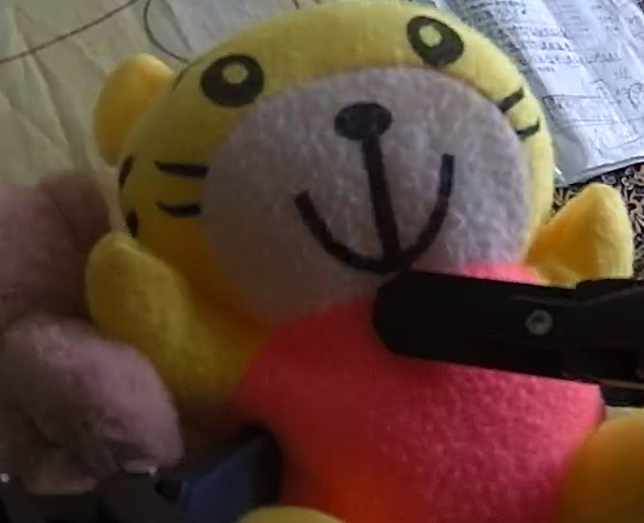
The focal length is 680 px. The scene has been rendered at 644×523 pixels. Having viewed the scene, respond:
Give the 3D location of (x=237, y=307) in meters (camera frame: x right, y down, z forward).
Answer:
(-0.018, 0.010, 0.144)

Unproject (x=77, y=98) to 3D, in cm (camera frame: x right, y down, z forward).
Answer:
(-9.5, -5.9, 24.0)

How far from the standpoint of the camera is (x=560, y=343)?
110 mm

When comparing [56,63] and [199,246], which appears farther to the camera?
[56,63]

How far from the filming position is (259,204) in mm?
139

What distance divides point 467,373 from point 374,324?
0.81 inches

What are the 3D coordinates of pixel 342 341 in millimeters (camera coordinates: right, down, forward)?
(4, 16, 136)

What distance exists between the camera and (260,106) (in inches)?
5.55

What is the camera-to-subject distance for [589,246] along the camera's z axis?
0.512 ft

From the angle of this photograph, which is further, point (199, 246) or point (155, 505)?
point (199, 246)

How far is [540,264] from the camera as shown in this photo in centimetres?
15.5

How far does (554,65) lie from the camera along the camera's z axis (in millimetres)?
443

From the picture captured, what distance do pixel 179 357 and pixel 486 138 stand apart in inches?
3.16

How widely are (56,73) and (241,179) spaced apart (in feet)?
0.482

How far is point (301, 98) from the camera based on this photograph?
0.141 m

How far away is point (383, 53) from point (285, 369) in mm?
70

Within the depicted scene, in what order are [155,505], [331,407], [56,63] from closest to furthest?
[155,505] < [331,407] < [56,63]

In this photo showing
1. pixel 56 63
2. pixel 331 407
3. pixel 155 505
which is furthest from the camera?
pixel 56 63

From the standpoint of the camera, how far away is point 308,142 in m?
0.139

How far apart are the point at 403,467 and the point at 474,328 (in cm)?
3.0

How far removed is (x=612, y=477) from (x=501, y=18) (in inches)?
15.69

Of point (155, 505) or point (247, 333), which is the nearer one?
point (155, 505)

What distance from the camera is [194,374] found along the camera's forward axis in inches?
5.52
